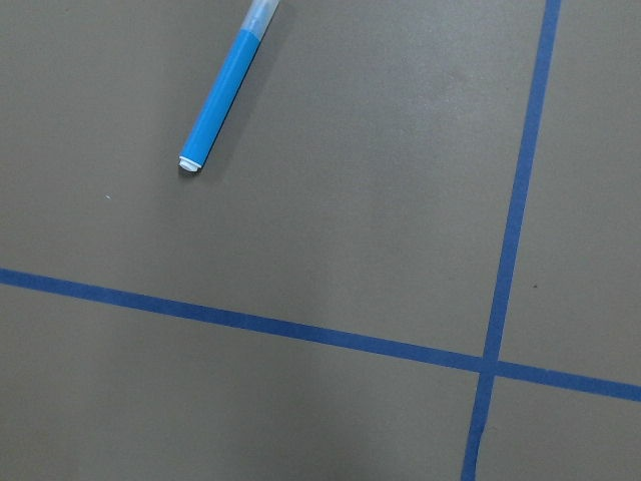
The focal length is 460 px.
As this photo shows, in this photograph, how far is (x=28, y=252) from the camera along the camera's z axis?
31.0 centimetres

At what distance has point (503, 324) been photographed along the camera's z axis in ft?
0.995

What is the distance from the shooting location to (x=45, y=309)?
30.8 centimetres

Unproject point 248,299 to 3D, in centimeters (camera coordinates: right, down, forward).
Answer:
(-4.7, 4.0, 30.6)

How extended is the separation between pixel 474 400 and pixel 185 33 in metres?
0.312

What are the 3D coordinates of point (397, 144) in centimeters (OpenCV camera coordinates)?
(5.1, -6.3, 30.9)

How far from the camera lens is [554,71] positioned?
1.016 ft

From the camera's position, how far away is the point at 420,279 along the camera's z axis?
0.305 m

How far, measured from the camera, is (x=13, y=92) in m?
0.315

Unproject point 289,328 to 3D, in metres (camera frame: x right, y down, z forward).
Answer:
(-0.020, 0.059, 0.305)

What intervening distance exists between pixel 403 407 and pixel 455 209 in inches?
5.28

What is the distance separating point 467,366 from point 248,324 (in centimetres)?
14.6

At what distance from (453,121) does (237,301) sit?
0.187 metres

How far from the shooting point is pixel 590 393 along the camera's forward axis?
0.300 meters

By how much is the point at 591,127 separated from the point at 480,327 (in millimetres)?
153

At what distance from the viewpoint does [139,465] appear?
0.303 meters

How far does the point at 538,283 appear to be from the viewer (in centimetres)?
30.4

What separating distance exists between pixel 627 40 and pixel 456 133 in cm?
13.3
